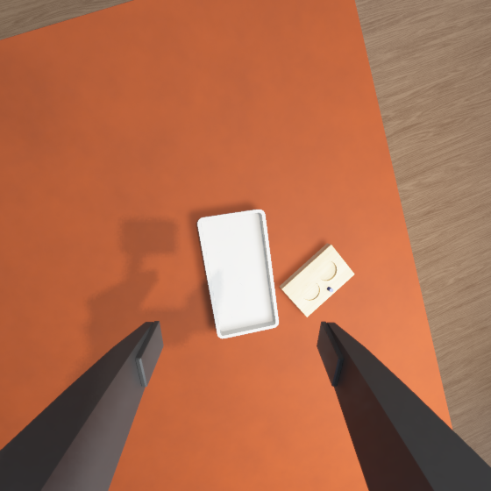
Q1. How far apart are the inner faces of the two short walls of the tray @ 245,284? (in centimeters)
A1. 16 cm.

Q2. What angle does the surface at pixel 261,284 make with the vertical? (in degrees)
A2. 90°.

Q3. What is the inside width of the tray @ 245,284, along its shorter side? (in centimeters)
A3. 8 cm.

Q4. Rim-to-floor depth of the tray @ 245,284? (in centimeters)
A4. 1 cm.

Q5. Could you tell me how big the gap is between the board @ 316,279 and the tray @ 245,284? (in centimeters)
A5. 1 cm.

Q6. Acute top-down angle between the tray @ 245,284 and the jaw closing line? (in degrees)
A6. 81°.

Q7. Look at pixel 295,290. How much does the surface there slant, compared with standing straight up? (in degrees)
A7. 90°.

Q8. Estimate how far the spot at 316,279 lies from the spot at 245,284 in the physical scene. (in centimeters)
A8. 10 cm.

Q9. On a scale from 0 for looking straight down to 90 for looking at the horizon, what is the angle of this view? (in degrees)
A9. 12°.

